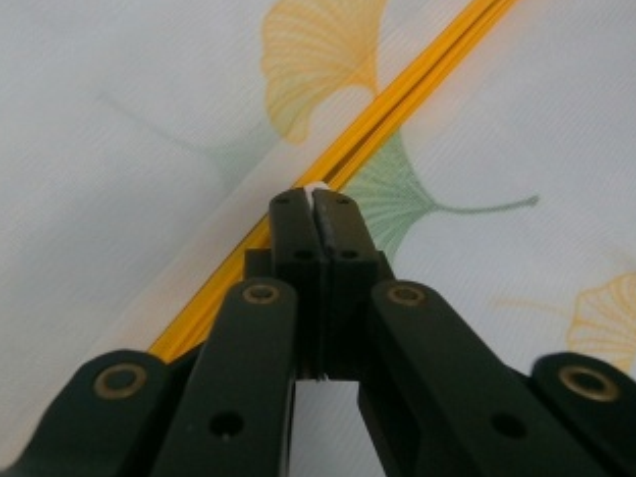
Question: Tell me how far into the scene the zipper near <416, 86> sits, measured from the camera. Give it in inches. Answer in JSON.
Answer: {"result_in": 5.6}

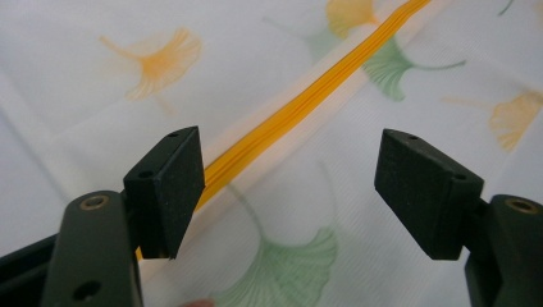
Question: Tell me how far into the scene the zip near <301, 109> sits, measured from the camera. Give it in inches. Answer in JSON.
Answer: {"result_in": 5.9}

